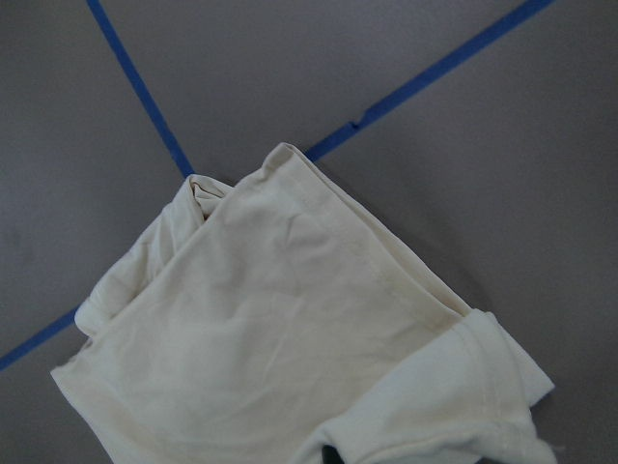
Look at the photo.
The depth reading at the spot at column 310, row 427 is 315 mm.
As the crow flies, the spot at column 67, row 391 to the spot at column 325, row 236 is 248 mm.
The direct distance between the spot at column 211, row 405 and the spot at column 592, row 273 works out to 274 mm.
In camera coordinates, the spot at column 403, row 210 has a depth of 302 mm.
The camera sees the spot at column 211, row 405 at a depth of 334 mm.
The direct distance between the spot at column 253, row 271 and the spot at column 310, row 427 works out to 118 mm.
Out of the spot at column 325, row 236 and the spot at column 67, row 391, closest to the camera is the spot at column 325, row 236.
